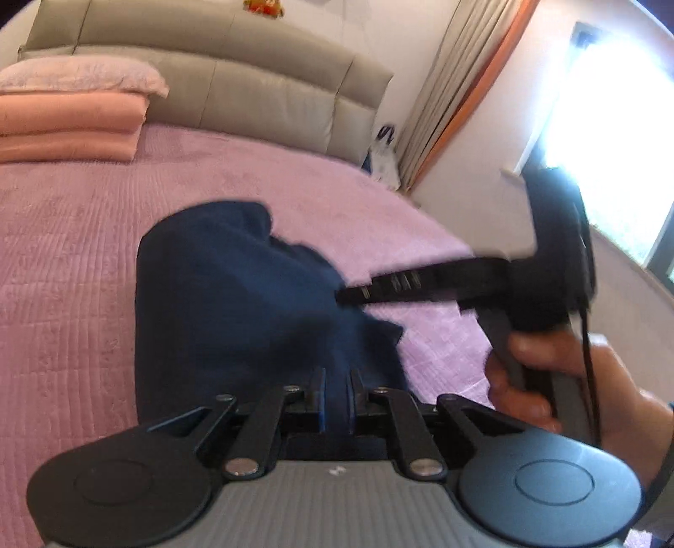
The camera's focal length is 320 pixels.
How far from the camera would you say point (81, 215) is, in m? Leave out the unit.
0.382
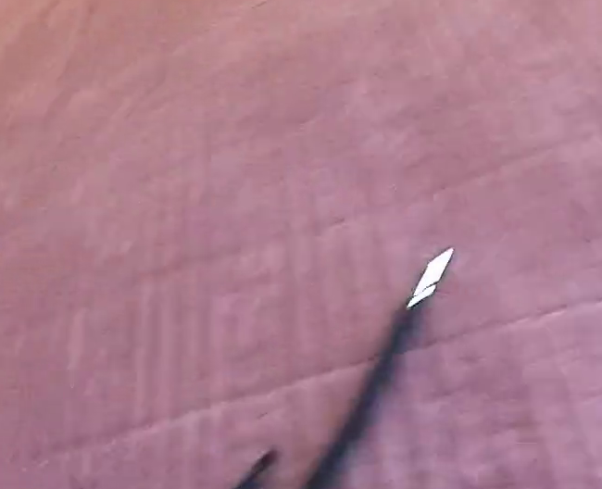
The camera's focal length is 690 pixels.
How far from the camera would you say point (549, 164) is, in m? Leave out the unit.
0.235
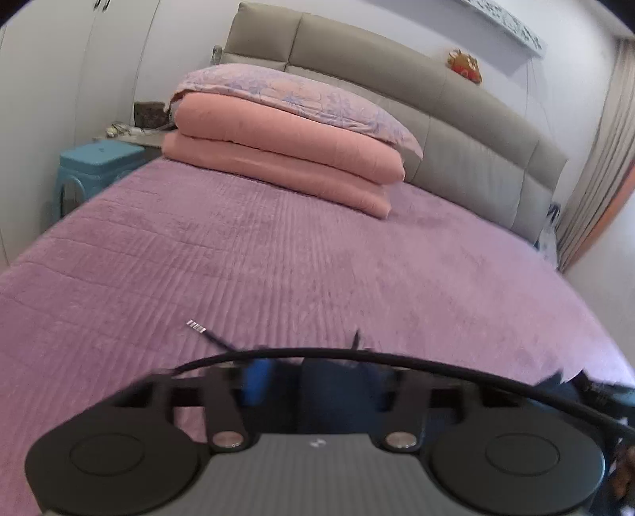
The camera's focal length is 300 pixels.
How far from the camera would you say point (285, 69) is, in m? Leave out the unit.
0.981
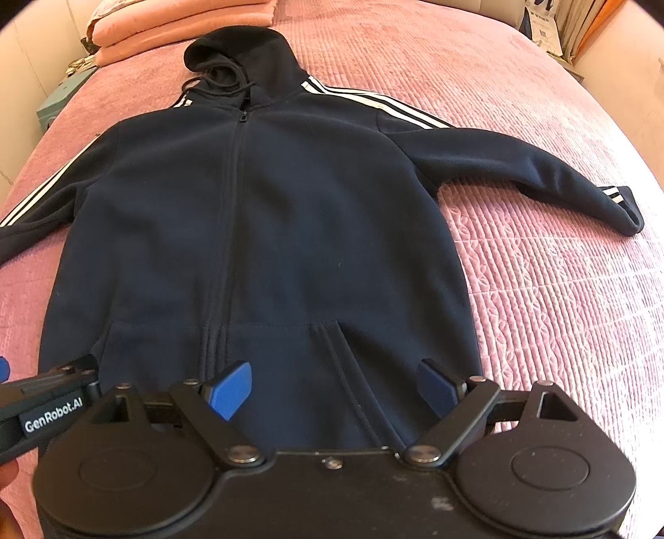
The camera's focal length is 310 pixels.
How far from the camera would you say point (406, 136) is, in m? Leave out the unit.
0.352
